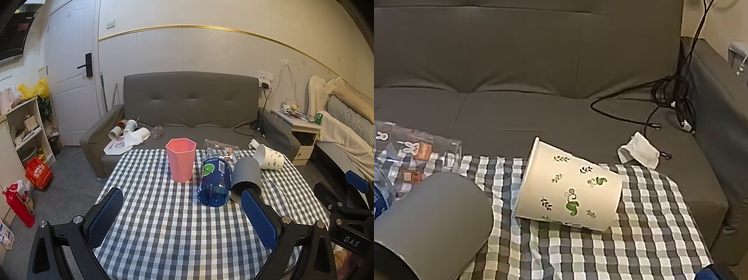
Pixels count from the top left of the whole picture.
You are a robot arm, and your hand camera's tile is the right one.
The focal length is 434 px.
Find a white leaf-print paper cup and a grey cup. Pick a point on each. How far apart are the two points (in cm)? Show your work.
White leaf-print paper cup: pixel (571, 189), depth ≈ 34.6 cm
Grey cup: pixel (421, 245), depth ≈ 26.3 cm
Gap across the image ≈ 10.8 cm
Depth gap = 34.6 - 26.3 = 8.3 cm
Distance = sqrt(gap across the image^2 + depth gap^2) = sqrt(10.8^2 + 8.3^2) = 13.6 cm
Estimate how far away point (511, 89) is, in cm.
117.2
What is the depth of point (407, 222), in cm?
27.2
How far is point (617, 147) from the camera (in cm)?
92.3
